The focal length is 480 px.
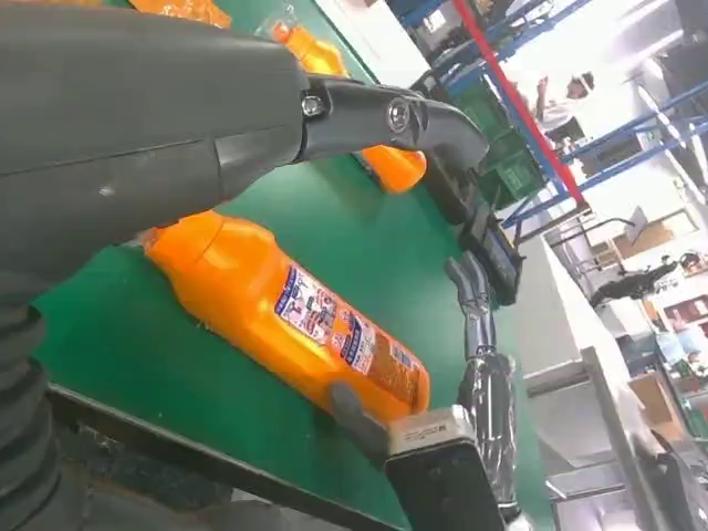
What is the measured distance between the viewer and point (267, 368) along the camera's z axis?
37.2 centimetres

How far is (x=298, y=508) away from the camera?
1.215 ft

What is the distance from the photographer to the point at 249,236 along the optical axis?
1.076 feet

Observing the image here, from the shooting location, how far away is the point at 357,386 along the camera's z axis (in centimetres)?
37.0

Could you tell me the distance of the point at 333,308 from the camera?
0.370 meters

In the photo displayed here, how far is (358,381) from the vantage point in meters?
0.369

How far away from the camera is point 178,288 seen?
320 mm

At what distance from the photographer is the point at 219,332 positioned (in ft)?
1.125

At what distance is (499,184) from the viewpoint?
9.162 ft
